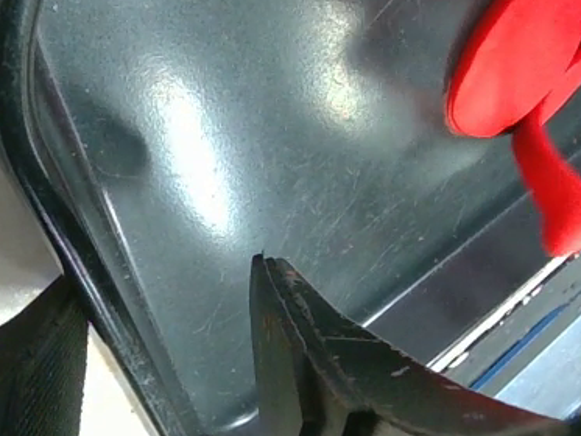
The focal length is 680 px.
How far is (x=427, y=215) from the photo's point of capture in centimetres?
25.8

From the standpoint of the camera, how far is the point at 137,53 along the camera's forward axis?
12.0 centimetres

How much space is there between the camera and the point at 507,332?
45.4cm

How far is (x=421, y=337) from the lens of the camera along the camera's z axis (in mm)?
284

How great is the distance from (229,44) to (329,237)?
0.306ft

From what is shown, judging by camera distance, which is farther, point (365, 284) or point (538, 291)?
point (538, 291)

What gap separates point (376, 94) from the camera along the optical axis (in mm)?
185

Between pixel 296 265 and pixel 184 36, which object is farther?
pixel 296 265

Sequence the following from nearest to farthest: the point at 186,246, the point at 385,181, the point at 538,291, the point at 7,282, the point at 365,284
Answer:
the point at 7,282 → the point at 186,246 → the point at 385,181 → the point at 365,284 → the point at 538,291

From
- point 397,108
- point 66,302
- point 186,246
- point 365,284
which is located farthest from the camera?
point 365,284

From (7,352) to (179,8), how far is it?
6.9 centimetres

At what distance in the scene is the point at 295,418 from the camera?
9.8 centimetres

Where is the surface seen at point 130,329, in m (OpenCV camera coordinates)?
(-0.033, 0.023, 0.134)

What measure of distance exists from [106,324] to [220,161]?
49 millimetres

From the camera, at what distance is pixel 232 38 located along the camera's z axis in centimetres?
13.5

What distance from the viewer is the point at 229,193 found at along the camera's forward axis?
0.166 m

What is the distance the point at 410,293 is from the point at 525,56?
10.9 centimetres

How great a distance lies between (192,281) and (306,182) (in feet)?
0.134

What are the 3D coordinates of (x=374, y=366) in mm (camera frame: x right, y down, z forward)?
(10, 19, 92)

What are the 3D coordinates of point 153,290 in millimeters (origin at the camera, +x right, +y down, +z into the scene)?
(-35, 18, 168)

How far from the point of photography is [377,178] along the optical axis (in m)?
0.213

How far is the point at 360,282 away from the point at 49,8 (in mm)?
173

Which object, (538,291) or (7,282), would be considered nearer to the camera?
(7,282)
